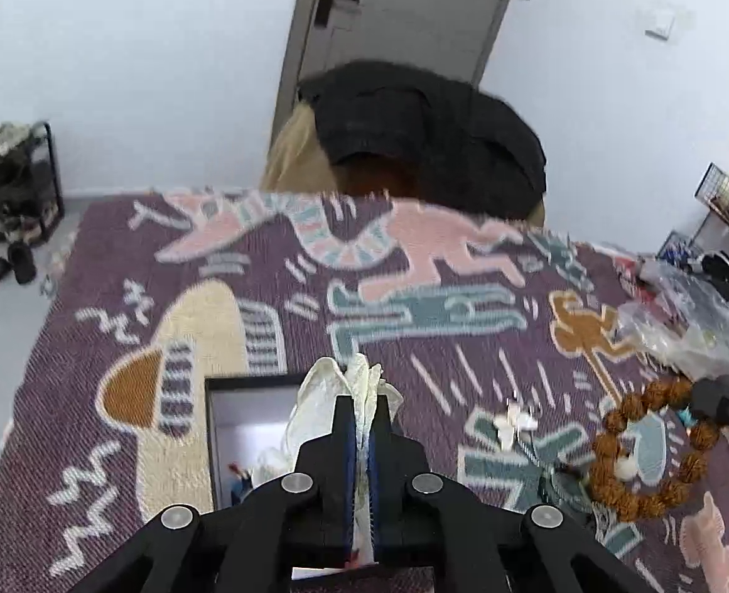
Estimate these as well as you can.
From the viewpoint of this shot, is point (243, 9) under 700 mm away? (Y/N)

N

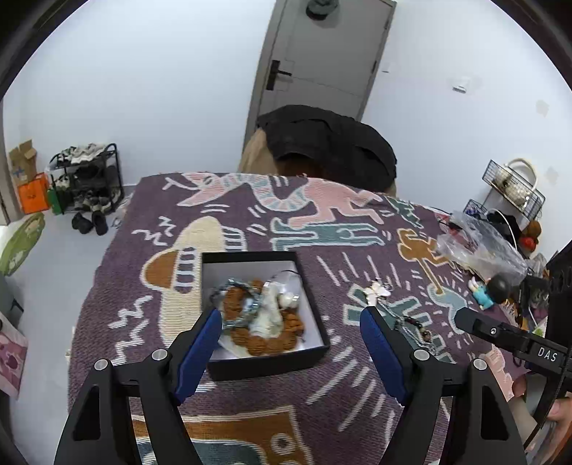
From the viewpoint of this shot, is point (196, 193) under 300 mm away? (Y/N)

N

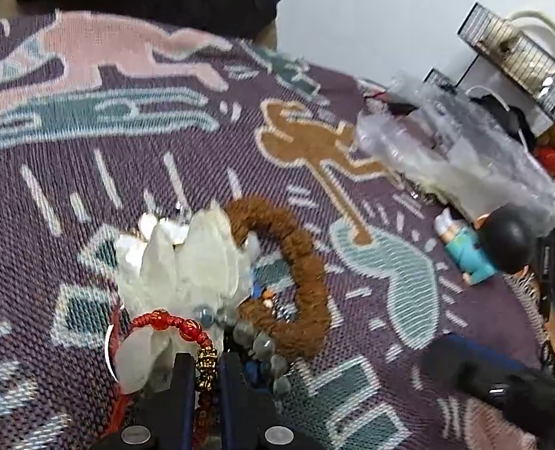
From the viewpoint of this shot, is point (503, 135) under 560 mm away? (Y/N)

Y

